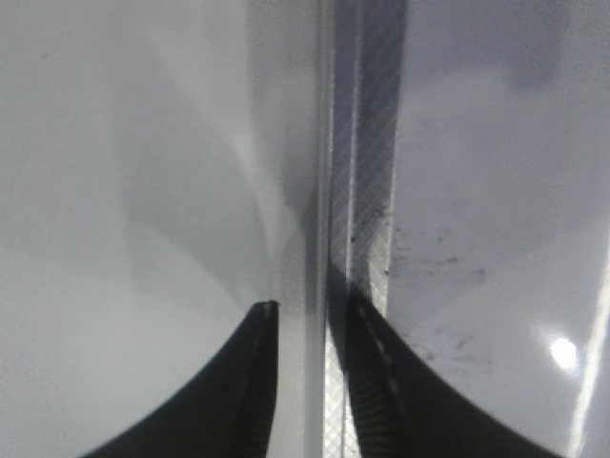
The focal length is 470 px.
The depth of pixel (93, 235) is 0.117 m.
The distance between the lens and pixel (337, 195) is 0.115 m.
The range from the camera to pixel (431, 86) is 0.108 m.
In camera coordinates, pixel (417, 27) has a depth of 0.103 m.
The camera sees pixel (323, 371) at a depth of 0.135 m.
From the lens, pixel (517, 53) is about 0.109 m away.
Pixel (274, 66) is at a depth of 0.109 m.
